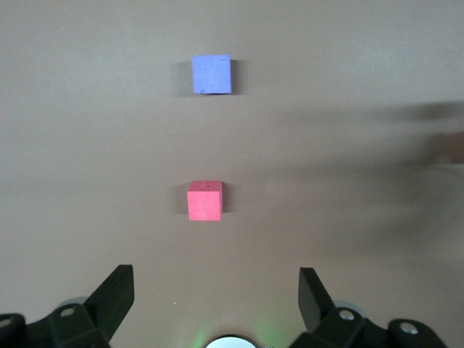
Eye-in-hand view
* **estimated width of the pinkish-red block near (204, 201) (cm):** 6.6
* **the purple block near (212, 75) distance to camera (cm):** 45.6
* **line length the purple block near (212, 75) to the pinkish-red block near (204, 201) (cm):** 22.1
